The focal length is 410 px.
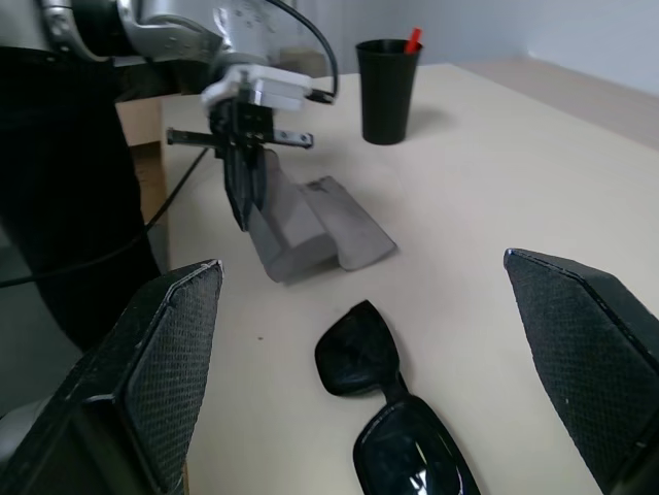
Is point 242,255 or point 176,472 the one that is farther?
point 242,255

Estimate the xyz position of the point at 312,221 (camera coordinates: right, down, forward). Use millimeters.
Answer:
(-10, -22, 340)

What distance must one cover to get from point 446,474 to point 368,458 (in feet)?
0.132

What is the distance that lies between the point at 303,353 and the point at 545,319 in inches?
8.60

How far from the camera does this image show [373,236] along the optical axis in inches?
15.02

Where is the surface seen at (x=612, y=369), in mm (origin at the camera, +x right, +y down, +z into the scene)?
(46, 19, 64)

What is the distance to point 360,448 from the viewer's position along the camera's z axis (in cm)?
22.0

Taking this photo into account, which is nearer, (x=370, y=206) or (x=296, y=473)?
(x=296, y=473)

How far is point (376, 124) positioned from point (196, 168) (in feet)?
0.778

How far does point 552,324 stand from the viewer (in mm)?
81

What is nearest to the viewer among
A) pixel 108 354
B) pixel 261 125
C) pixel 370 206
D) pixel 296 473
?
pixel 108 354

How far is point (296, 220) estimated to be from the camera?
0.339 meters

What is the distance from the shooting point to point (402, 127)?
530 millimetres

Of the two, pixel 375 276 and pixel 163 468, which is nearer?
pixel 163 468

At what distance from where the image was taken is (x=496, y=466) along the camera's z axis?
22.0 cm

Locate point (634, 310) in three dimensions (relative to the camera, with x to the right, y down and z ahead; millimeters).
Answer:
(51, 10, 66)

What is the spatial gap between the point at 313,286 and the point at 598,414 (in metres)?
0.273

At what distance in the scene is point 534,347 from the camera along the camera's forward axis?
89mm

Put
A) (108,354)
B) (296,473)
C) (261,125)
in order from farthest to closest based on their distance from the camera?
(261,125)
(296,473)
(108,354)

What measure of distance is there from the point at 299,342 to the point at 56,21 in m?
0.319

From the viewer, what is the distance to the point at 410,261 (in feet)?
1.167

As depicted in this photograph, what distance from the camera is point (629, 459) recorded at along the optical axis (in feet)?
0.199

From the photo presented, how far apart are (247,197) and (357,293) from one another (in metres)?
0.121
